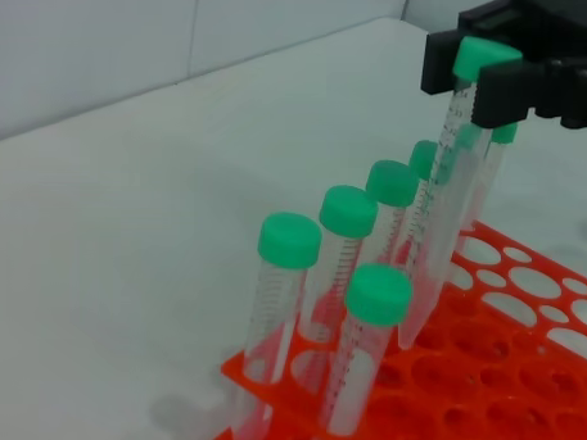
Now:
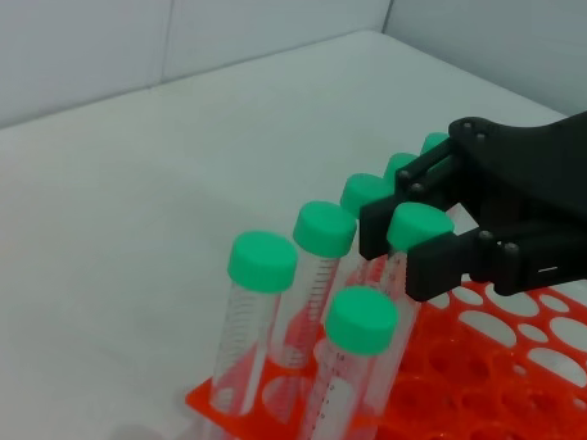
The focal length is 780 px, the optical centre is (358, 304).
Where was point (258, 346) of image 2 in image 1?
[286, 321]
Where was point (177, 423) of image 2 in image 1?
[213, 394]
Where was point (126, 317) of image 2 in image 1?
[163, 297]
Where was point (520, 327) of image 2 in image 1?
[542, 308]
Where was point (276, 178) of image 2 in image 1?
[304, 165]
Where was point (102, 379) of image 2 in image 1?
[142, 353]
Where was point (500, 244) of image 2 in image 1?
moved
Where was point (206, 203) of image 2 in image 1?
[237, 189]
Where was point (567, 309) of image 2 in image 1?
out of view
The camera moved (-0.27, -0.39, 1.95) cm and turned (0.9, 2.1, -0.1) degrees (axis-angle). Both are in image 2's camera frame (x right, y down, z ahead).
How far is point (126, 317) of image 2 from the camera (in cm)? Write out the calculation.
Match in image 1: (163, 297)
Lens distortion: small
Corrected for the turn = (163, 297) rotated by (-0.9, -2.1, 0.1) degrees = (132, 309)
Shift in y = 309 - 317 = -8 px, too small to triangulate
Depth by eye: about 37.7 cm
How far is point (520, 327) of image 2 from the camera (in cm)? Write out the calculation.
Match in image 1: (542, 308)
Lens distortion: small
Corrected for the turn = (542, 308) rotated by (-0.9, -2.1, 0.1) degrees = (512, 320)
Shift in x = 512 - 520 = -8 px, too small to triangulate
Depth by eye: about 41.2 cm
